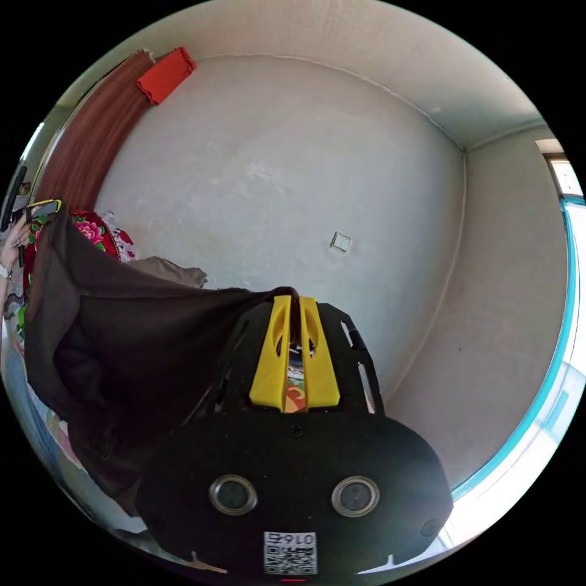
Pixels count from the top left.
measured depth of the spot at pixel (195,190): 0.91 m.
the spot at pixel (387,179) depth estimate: 1.03 m.
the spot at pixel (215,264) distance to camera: 1.04 m.
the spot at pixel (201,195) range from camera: 0.93 m.
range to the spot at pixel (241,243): 1.03 m.
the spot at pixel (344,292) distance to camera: 1.19 m.
